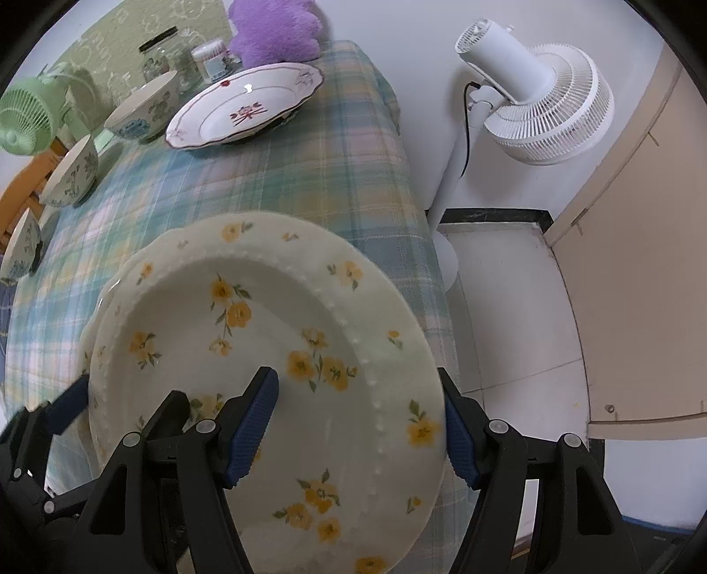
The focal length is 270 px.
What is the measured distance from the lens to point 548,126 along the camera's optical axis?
0.857 ft

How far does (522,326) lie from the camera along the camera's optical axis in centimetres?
86.2

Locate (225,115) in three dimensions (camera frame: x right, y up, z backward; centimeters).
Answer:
(-14.6, 21.7, -23.5)

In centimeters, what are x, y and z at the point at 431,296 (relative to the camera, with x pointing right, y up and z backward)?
(4.8, 0.4, -15.8)

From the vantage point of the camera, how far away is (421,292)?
158mm

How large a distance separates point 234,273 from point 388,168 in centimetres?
14.1

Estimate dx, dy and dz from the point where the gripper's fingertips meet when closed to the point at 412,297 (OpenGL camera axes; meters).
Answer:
(0.035, 0.039, -0.028)

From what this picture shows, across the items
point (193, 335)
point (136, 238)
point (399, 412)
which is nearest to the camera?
point (399, 412)

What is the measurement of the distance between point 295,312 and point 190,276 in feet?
0.20

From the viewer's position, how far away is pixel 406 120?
0.55 meters

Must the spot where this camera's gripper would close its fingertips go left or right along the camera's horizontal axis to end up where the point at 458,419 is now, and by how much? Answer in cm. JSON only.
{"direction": "right", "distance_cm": 3.5}

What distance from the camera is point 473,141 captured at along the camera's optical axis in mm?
428

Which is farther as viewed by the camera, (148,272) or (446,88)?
(446,88)

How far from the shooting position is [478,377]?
820 mm

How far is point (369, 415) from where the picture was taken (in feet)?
0.31

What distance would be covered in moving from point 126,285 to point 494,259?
1.09 meters

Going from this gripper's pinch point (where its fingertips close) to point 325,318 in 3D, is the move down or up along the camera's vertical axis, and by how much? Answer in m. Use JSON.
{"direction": "up", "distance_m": 0.030}

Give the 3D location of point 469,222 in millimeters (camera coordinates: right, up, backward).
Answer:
(482, 328, -1009)

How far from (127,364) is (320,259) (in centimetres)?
13.1

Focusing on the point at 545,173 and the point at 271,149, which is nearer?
the point at 271,149

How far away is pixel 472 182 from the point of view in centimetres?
79.3

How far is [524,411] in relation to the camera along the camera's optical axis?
76.2 cm

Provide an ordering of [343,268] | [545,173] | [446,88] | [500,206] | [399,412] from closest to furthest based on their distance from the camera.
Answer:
[399,412]
[343,268]
[446,88]
[545,173]
[500,206]

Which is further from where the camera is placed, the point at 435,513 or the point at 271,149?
the point at 271,149

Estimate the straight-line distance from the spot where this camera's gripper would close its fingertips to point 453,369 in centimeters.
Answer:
5.9

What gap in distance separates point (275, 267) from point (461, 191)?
3.029 ft

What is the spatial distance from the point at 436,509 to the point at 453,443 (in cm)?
7.6
